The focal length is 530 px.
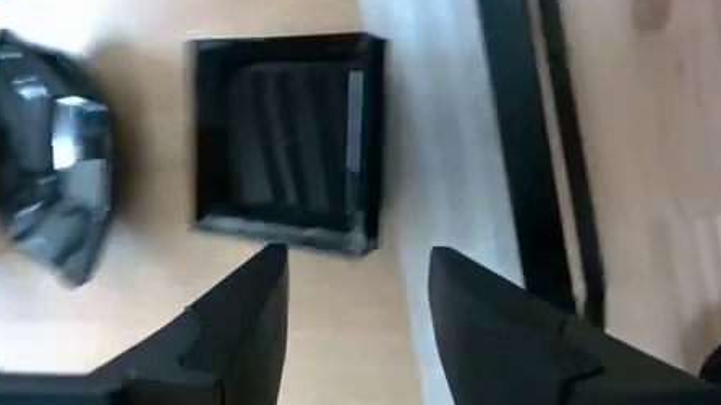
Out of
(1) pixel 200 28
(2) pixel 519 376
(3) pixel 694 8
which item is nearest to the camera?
(2) pixel 519 376

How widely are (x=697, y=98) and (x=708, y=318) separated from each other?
0.359ft

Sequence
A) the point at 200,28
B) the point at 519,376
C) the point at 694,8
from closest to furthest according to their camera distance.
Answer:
the point at 519,376
the point at 200,28
the point at 694,8

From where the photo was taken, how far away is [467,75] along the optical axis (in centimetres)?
15.6

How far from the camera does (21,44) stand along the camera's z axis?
0.202 meters

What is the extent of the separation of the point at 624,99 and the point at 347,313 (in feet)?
0.613

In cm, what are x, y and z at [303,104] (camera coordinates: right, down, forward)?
(-1.8, -3.0, 15.8)

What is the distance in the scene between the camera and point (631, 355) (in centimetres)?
6.8

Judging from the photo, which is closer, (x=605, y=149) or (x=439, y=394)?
(x=439, y=394)

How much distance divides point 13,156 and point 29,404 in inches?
8.82

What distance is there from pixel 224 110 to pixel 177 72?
45 mm

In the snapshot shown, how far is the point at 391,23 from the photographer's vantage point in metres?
0.163

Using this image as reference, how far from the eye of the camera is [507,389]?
76 mm

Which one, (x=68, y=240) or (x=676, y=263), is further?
(x=676, y=263)

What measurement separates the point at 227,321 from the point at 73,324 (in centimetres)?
22.5

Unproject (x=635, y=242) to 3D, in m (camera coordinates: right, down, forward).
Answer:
(0.142, 0.020, 0.283)

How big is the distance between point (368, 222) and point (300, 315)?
59 millimetres

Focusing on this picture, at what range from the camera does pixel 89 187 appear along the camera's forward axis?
0.650 feet

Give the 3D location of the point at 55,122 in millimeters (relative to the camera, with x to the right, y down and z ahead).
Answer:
(-122, -32, 199)

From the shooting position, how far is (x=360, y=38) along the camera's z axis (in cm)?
14.6

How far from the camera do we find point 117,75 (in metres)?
0.213

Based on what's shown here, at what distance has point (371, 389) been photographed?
19.0 cm
